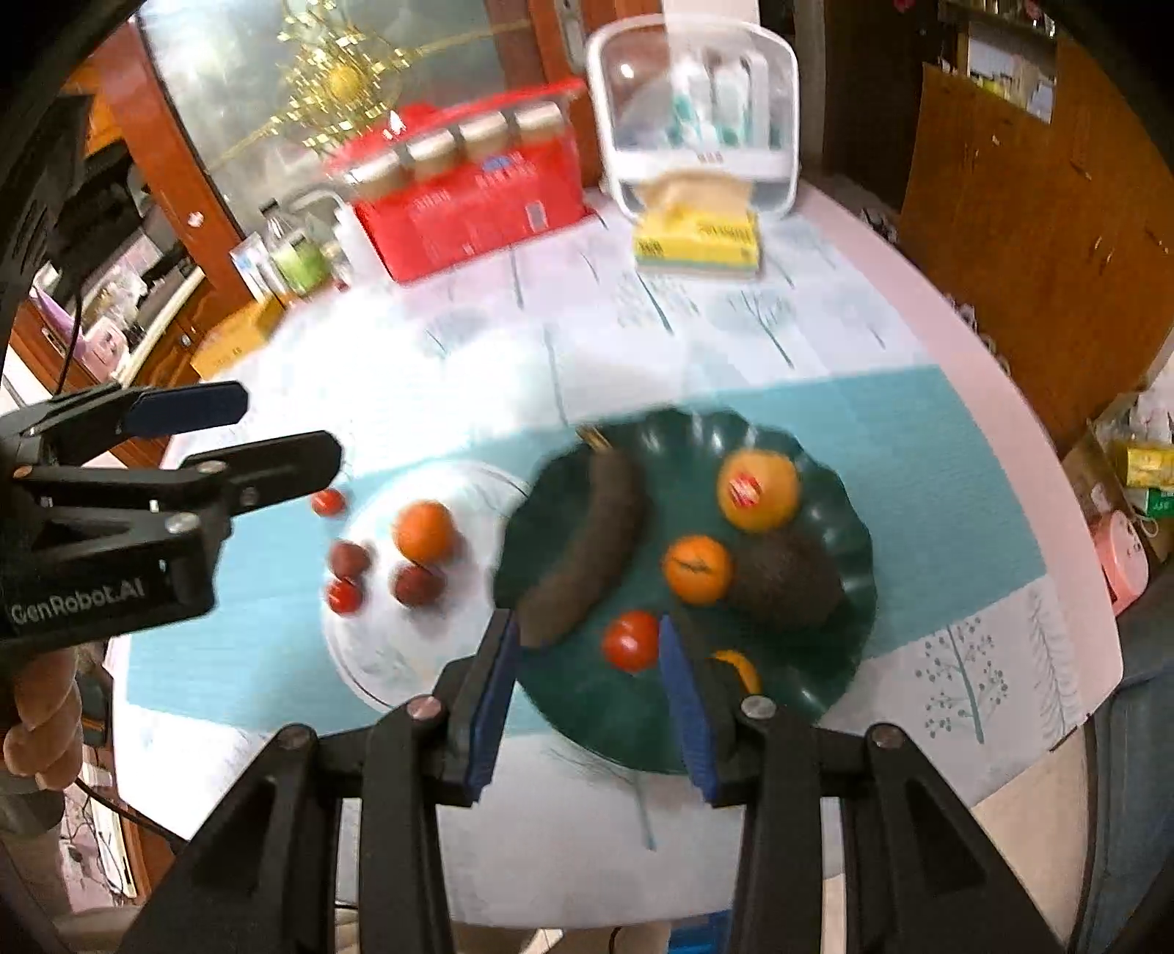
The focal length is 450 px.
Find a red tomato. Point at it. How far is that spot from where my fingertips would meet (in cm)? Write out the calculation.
Where the fingertips would meet: pixel (592, 628), depth ≈ 12.9 cm
Red tomato: pixel (632, 641), depth ≈ 23.3 cm
Forward = object depth − fingertip depth = 23.3 − 12.9 = 10.4 cm
Right of the fingertips ≈ 2.2 cm
Down from the fingertips ≈ 3.7 cm
Total distance = √(forward² + right² + down²) = √(10.4² + 2.2² + 3.7²) = 11.3 cm
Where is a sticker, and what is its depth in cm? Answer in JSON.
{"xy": [744, 491], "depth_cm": 24.7}
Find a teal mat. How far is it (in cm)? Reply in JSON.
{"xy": [954, 470], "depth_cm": 27.6}
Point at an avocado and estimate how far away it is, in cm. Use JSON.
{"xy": [786, 580], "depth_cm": 21.0}
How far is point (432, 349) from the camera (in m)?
0.436
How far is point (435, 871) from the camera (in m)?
0.043
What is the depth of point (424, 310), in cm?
48.3
